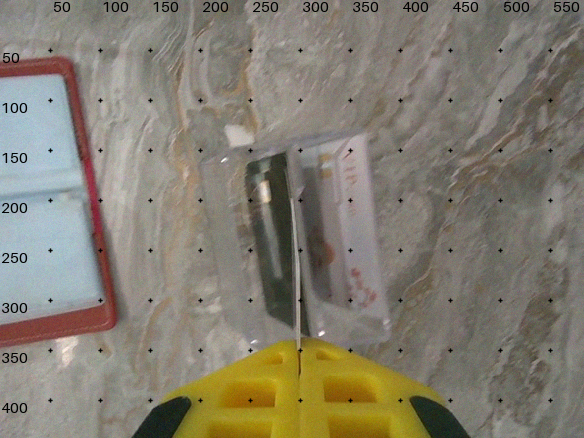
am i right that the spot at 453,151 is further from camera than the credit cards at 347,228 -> Yes.
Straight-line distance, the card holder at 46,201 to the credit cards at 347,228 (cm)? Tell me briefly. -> That's roughly 16.9 cm.
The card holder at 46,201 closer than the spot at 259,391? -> No.
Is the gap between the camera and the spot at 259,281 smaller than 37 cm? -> Yes.
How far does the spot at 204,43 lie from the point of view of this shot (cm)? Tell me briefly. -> About 20.9 cm from the camera.
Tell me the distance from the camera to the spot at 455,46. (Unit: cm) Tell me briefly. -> Roughly 22.7 cm.
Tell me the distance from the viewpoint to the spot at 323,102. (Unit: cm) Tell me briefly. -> About 22.0 cm from the camera.
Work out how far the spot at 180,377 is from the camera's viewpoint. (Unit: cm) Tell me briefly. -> About 22.5 cm.
